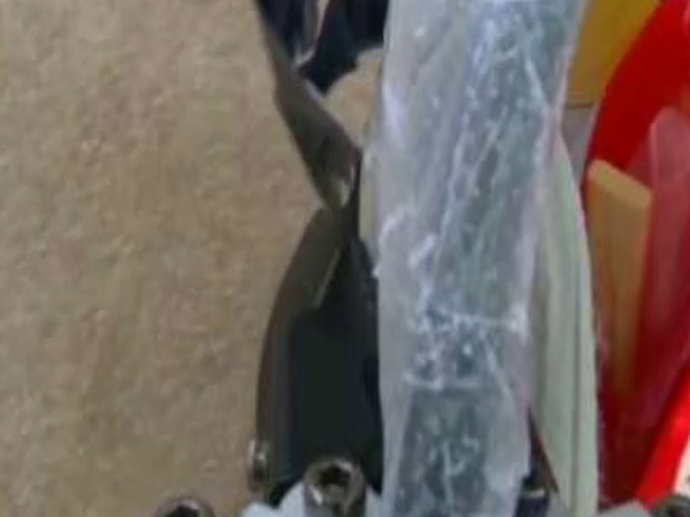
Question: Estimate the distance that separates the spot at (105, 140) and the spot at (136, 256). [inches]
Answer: They're about 2.1 inches apart.

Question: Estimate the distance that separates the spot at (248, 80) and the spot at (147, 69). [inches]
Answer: They're about 2.1 inches apart.

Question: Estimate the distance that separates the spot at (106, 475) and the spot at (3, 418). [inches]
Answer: They're about 2.0 inches apart.

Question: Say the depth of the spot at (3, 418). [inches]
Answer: Roughly 13.3 inches from the viewpoint.

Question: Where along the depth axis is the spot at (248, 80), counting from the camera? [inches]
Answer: Roughly 16.4 inches.

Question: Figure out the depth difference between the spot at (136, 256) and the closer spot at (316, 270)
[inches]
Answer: 9.4 inches farther.

